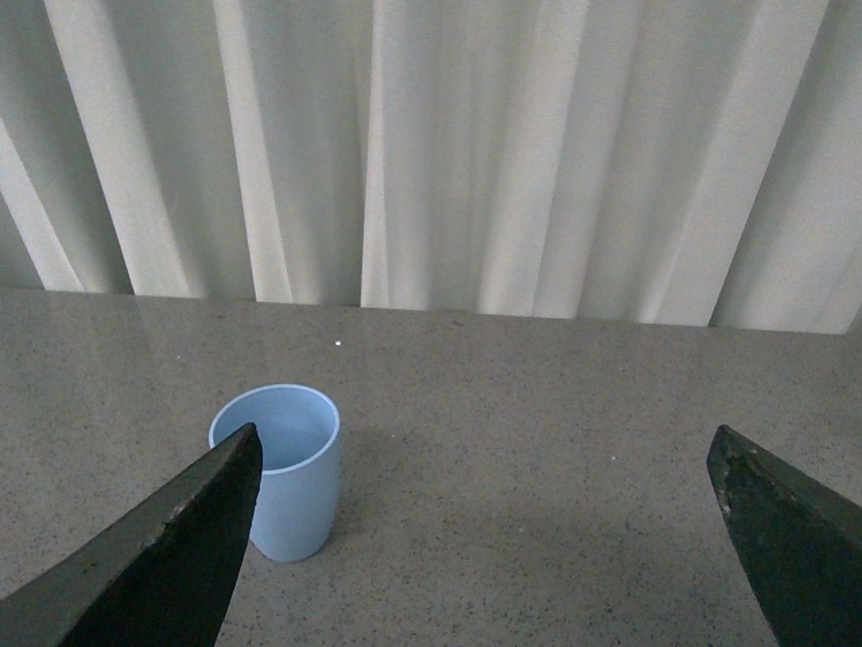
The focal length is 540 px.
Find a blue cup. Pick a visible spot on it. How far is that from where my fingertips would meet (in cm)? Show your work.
Where the fingertips would meet: at (477, 444), depth: about 10.2 cm
Blue cup: at (298, 421), depth: about 37.9 cm
Forward = object depth - fingertip depth = 37.9 - 10.2 = 27.7 cm
Right of the fingertips: about -10.2 cm
Down from the fingertips: about 4.2 cm
Distance = sqrt(forward^2 + right^2 + down^2) = sqrt(27.7^2 + (-10.2)^2 + 4.2^2) = 29.8 cm
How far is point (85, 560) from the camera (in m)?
0.065
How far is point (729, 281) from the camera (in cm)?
64.3
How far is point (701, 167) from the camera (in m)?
0.542
